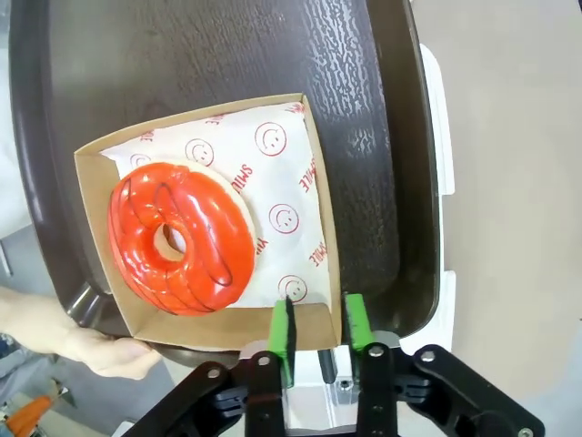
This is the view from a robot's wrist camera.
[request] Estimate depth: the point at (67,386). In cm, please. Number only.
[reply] 279.9
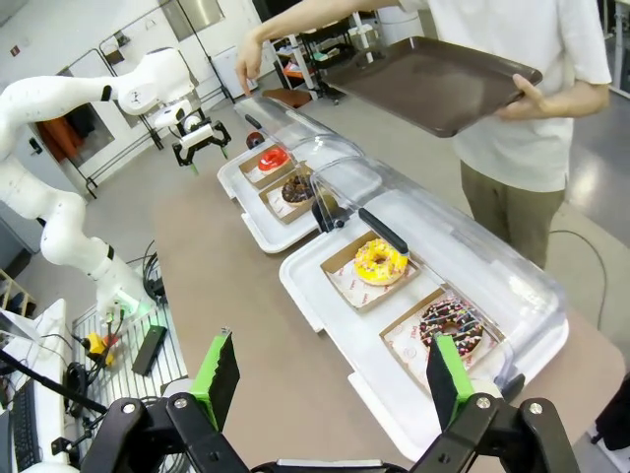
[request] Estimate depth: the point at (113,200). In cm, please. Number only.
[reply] 325.0
